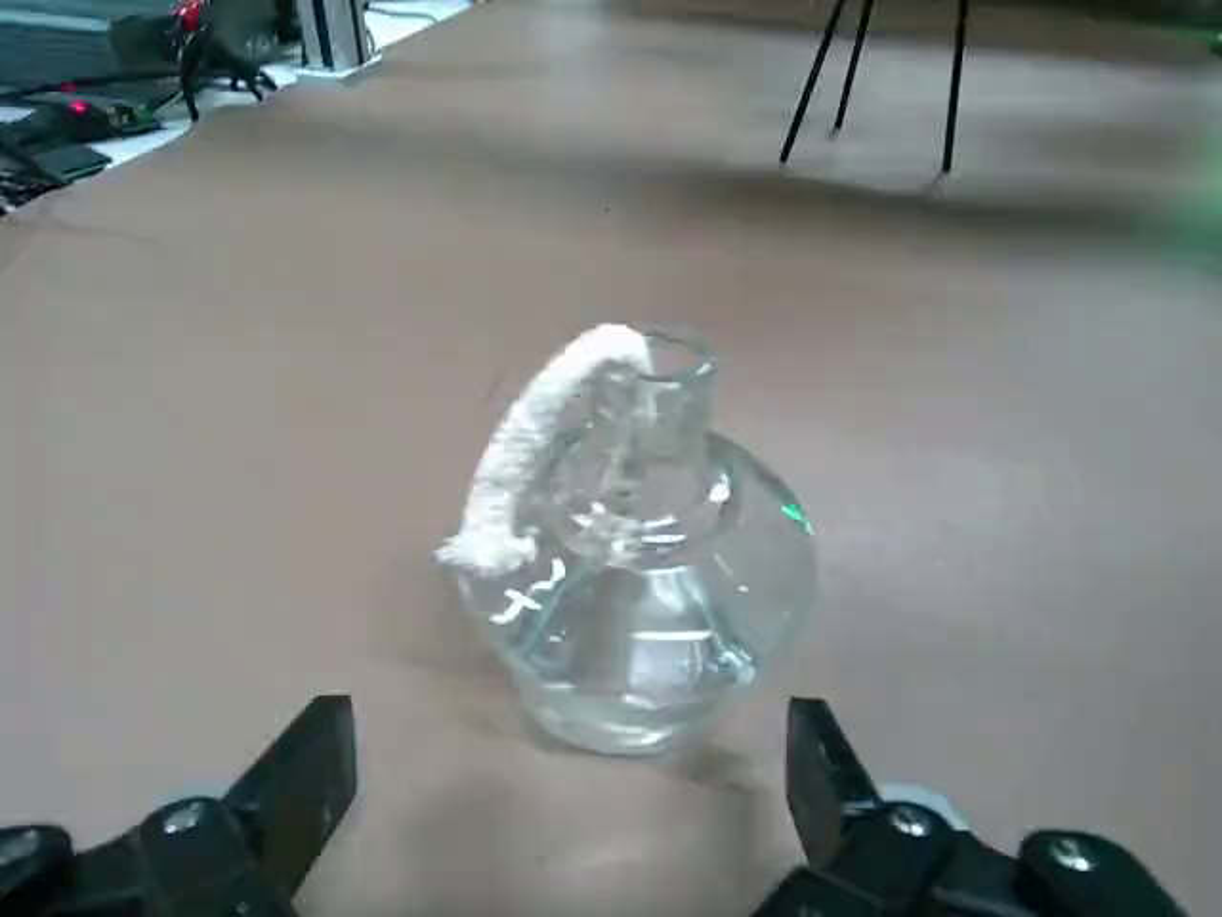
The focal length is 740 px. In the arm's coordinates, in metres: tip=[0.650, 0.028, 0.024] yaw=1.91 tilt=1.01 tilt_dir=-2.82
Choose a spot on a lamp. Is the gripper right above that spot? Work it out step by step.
Lamp: at (640, 614)
Where the gripper would land: (576, 753)
Error right in the image ≈ 0.014 m
Error up in the image ≈ 0.016 m
Image right, in the arm's axes = (cos(yaw), sin(yaw)) = (cos(1.91), sin(1.91)) = (-0.333, 0.943)
Image up, in the arm's axes = (-sin(yaw), cos(yaw)) = (-0.943, -0.333)
Move = error right · image right + error up · image up = 0.014 · (-0.333, 0.943) + 0.016 · (-0.943, -0.333) = (-0.020, 0.008) m
Goal = tip + move = (0.650, 0.028) + (-0.020, 0.008) = (0.630, 0.036) m
Length of the move = √((-0.020)² + 0.008²) = 0.022 m
Lined up (within 0.02 m)? 0.022 ≥ 0.02, so no
